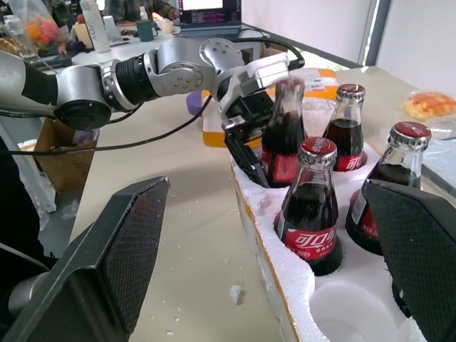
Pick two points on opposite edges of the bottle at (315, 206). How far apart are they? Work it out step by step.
Actual size ≈ 4.6 cm
Edges: (282, 208), (337, 205)
Apparent size = √((337 − 282)² + (208 − 205)²) = 55 px
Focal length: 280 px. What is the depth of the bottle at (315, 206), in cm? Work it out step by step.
Depth = focal length × actual size / apparent size = 280 × 4.6 / 55 = 23.4 cm
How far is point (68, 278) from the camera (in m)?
0.05
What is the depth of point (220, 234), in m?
0.37
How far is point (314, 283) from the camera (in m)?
0.22
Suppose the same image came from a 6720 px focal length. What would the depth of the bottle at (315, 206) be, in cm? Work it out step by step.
Depth = focal length × actual size / apparent size = 6720 × 4.6 / 55 = 562.0 cm
